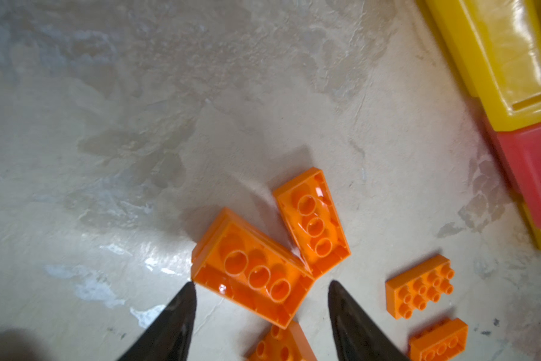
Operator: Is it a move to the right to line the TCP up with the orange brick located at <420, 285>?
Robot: yes
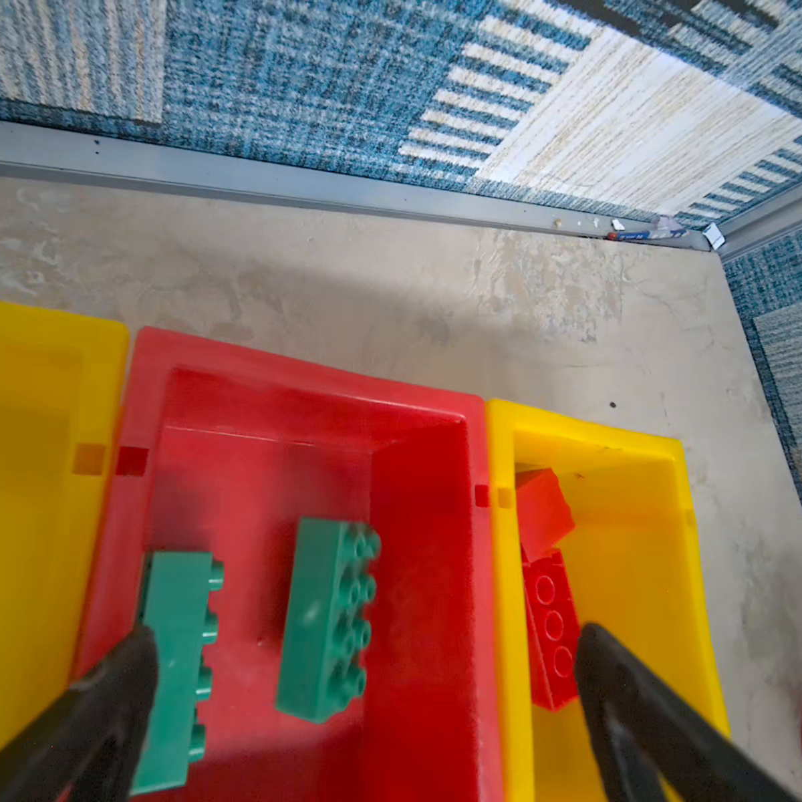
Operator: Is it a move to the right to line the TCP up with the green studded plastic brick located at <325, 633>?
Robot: no
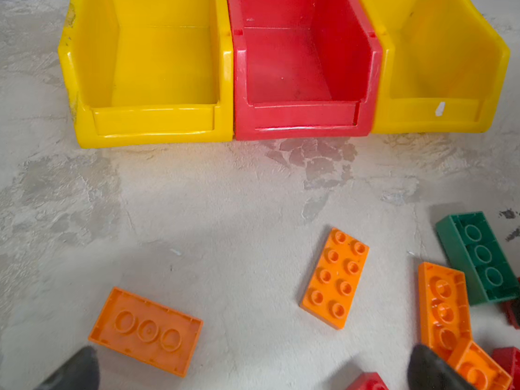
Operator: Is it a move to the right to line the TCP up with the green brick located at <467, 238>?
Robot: yes
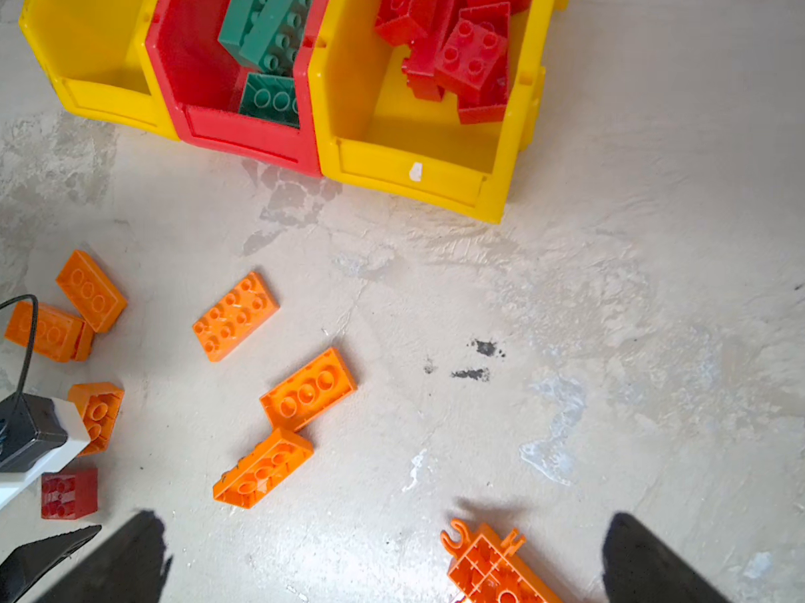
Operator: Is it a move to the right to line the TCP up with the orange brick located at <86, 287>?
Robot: no
